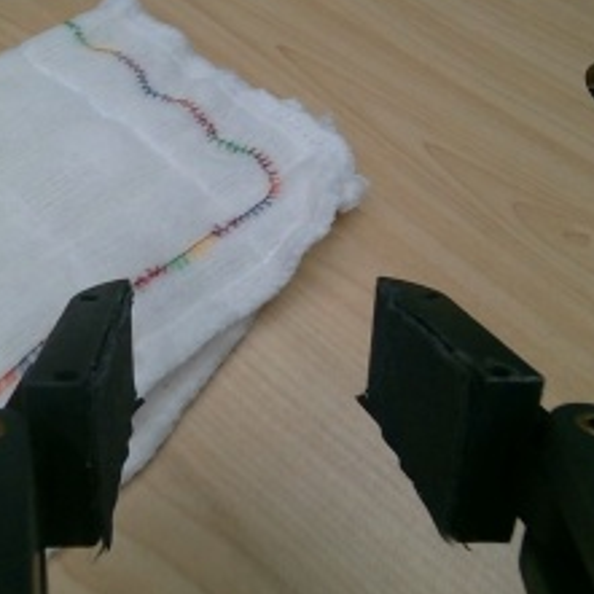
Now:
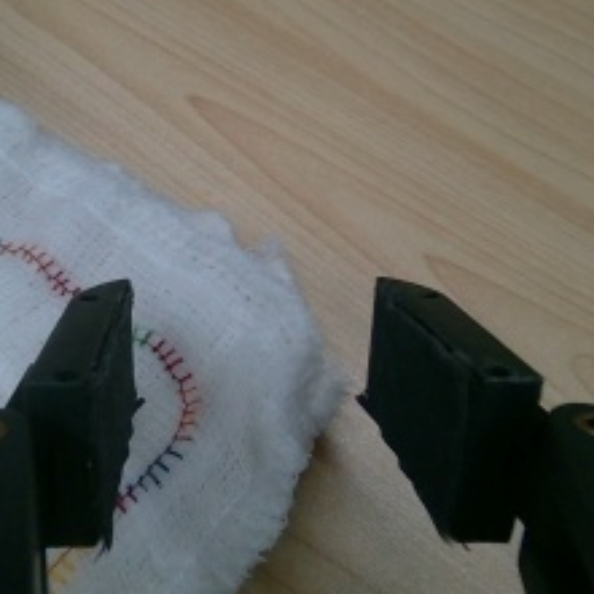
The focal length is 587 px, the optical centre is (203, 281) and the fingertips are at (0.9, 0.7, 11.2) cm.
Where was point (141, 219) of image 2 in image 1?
[248, 96]
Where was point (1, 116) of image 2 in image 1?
[169, 32]
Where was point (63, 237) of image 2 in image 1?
[205, 96]
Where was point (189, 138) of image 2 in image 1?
[277, 67]
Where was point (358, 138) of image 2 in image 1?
[386, 77]
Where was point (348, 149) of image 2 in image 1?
[378, 82]
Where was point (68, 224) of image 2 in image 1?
[207, 91]
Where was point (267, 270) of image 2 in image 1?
[324, 127]
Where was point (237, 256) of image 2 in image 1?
[307, 119]
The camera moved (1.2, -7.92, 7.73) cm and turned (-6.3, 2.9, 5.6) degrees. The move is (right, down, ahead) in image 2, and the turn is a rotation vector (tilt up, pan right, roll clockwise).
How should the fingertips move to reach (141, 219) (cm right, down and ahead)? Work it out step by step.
Same point in image 1: (248, 96)
Lens distortion: small
Without the rotation = (248, 96) rotated by (6.3, -2.9, -5.6) degrees = (197, 20)
Disparity in y = 20 - 219 = -199 px
Pixels from centre = 20 - 281 = -261 px
Depth = (focal length * move down - pixels from centre * move ahead) / disparity = (587 * (-7.92) - (-261) * 7.73) / (-199) = (-4649.04 - (-2017.53)) / (-199) = -2631.51 / (-199) = 13.2 cm
Right of the camera = (x - centre x) * depth / focal length = (141 - 203) * 13.2 / 587 = -1.4 cm
Down from the camera = (y - centre y) * depth / focal length = (219 - 281) * 13.2 / 587 = -1.4 cm
From the fingertips = (right, down, depth) - fingertips = (-1.4, -1.4, 13.2) - (0.9, 0.7, 11.2) = (-2.3, -2.1, 2.0) cm
Would closing now pinch that exact spot? no
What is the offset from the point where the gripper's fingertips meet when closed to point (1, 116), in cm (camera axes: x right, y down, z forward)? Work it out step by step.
Same point in image 1: (169, 32)
Lens distortion: small
Without the rotation = (169, 32) rotated by (6.3, -2.9, -5.6) degrees = (107, -43)
Disparity in y = -43 - 116 = -159 px
Pixels from centre = -43 - 281 = -324 px
Depth = (focal length * move down - pixels from centre * move ahead) / disparity = (587 * (-7.92) - (-324) * 7.73) / (-159) = (-4649.04 - (-2504.52)) / (-159) = -2144.52 / (-159) = 13.5 cm
Right of the camera = (x - centre x) * depth / focal length = (1 - 203) * 13.5 / 587 = -4.6 cm
Down from the camera = (y - centre y) * depth / focal length = (116 - 281) * 13.5 / 587 = -3.8 cm
From the fingertips = (right, down, depth) - fingertips = (-4.6, -3.8, 13.5) - (0.9, 0.7, 11.2) = (-5.5, -4.5, 2.3) cm
Would closing now pinch that exact spot? no
